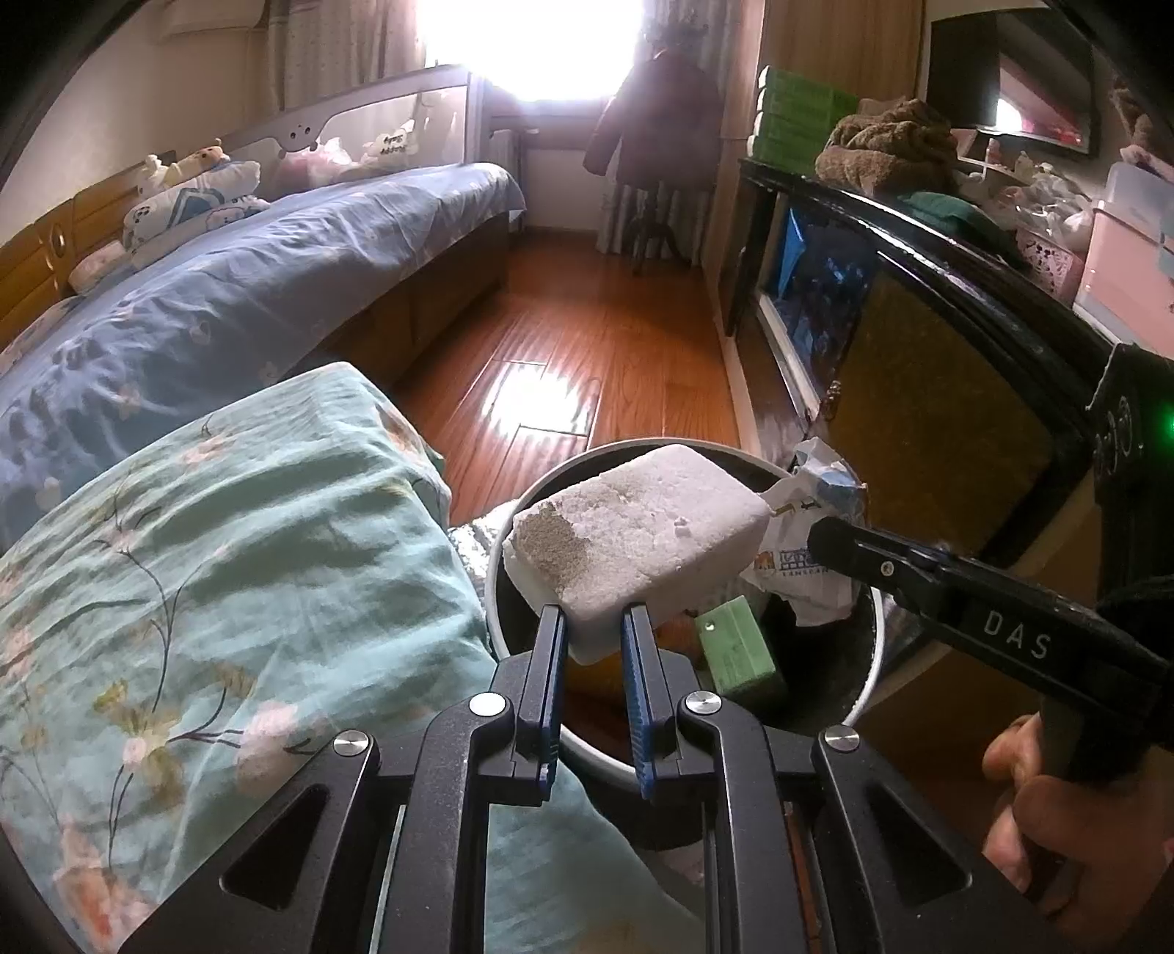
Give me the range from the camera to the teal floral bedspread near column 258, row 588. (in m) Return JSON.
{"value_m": 0.159}

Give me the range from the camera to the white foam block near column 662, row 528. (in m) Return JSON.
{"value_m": 0.135}

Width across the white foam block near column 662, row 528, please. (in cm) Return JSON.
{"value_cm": 5.2}

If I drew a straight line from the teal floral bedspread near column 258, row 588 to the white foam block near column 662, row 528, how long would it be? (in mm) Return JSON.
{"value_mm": 175}

